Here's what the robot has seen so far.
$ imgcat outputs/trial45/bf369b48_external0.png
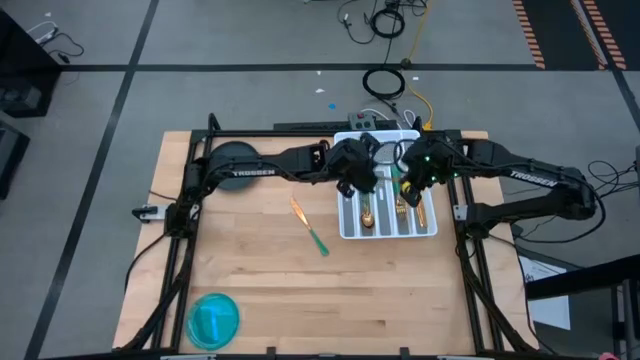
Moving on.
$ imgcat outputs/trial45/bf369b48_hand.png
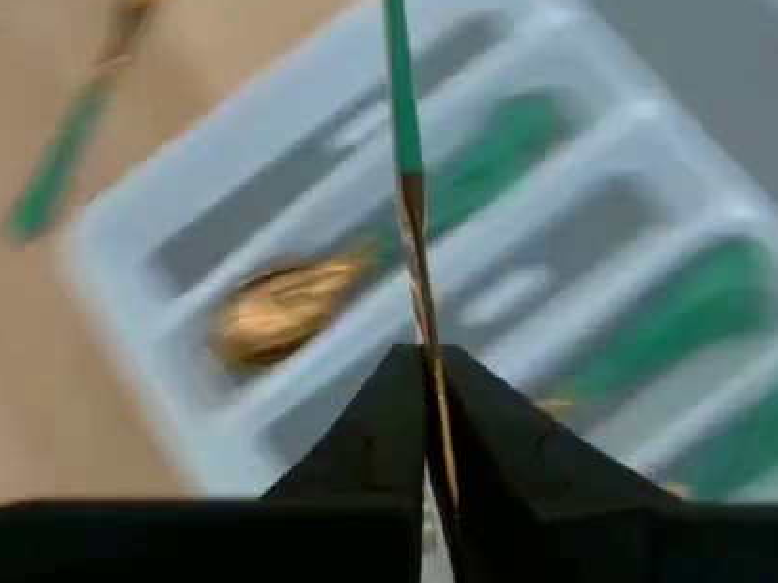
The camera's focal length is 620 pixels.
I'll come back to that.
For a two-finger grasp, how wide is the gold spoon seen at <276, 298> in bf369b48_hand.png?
3.8 cm

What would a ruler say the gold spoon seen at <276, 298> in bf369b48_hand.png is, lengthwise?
9.2 cm.

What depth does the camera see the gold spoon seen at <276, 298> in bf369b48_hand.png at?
I'd say 30.1 cm.

